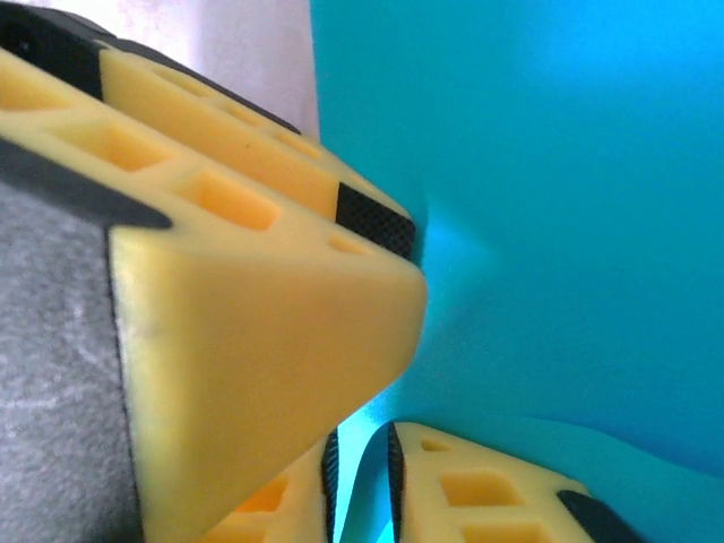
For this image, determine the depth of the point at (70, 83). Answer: Maybe 7.5 cm.
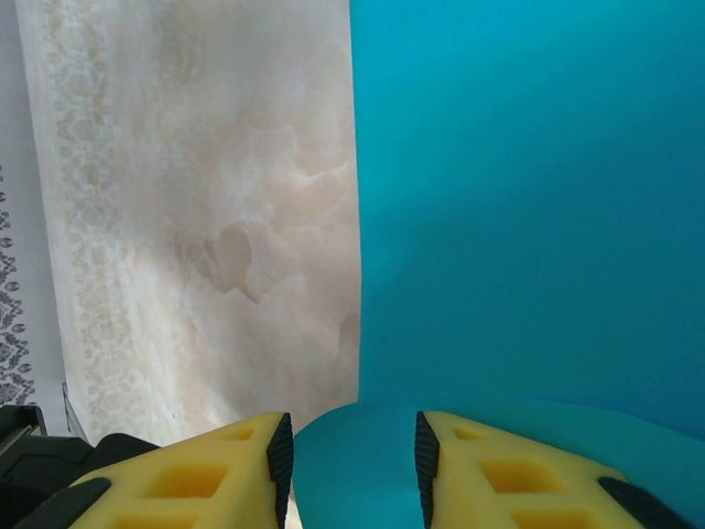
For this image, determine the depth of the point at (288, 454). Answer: Maybe 9.3 cm.
